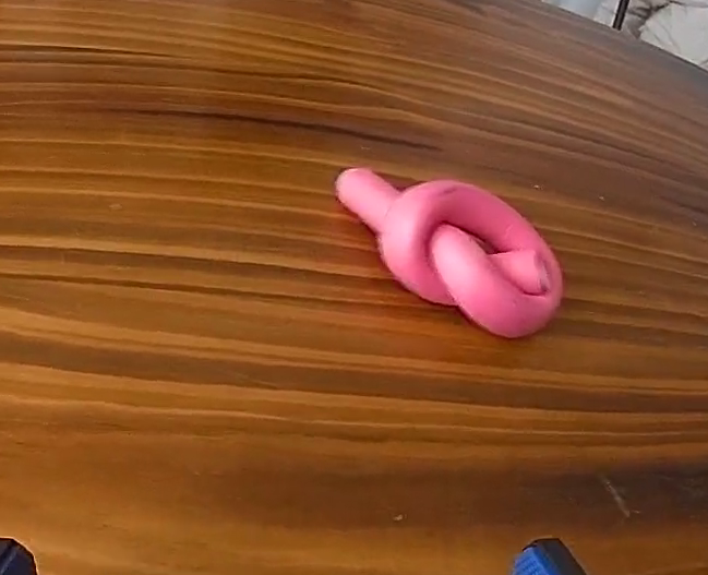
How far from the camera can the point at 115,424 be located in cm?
15.1

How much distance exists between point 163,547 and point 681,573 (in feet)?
0.482

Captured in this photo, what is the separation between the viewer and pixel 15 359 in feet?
0.507

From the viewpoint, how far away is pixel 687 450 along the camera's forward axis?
206mm

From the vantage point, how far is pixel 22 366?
0.154 meters

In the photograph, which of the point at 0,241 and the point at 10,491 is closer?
the point at 10,491

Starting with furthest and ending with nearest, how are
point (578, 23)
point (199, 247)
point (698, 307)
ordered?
point (578, 23) → point (698, 307) → point (199, 247)

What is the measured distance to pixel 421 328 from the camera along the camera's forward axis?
20.4 centimetres

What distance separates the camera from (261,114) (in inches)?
10.40

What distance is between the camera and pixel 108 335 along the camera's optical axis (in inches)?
6.63

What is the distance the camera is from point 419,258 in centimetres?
20.1

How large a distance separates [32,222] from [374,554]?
0.456 feet

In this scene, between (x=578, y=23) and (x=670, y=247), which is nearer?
(x=670, y=247)

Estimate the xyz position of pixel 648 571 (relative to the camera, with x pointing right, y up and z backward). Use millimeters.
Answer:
(86, -77, -167)

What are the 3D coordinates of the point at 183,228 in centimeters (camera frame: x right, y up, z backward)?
(-5.3, 1.9, -20.5)

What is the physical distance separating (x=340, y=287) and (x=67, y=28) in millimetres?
193

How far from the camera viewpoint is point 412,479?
6.53 inches

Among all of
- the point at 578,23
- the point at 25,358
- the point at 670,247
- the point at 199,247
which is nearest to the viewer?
the point at 25,358

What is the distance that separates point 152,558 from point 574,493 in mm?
117

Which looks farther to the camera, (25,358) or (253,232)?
(253,232)

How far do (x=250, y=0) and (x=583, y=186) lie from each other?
0.202m

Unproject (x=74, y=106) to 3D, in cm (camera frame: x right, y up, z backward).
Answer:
(-10.5, 7.2, -23.7)

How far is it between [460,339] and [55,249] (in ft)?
0.413
